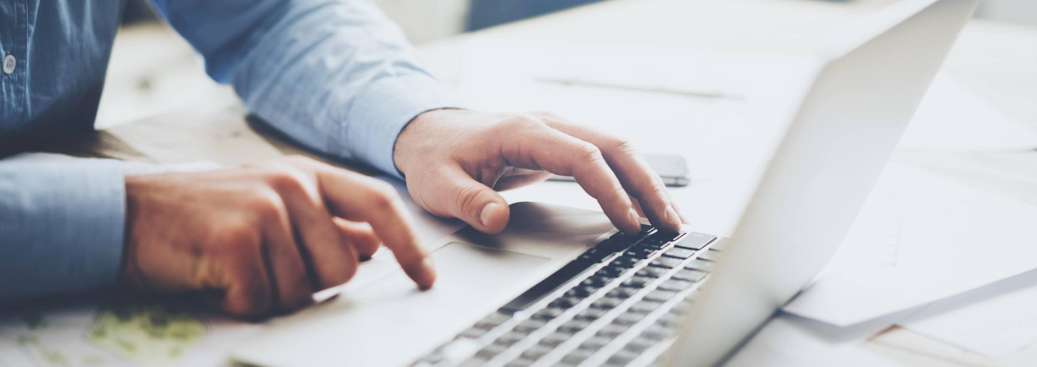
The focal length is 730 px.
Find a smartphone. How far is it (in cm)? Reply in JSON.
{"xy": [661, 167], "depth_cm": 52.6}
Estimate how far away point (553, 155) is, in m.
0.442
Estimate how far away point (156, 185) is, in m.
0.348
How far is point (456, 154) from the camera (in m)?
0.461
